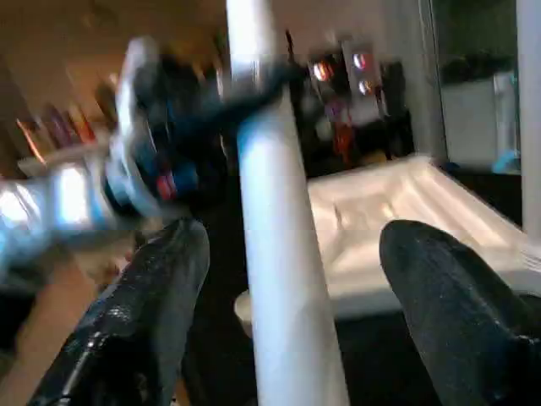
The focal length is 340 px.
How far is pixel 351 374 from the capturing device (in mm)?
327

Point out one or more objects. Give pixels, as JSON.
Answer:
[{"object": "leg", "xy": [279, 255]}]
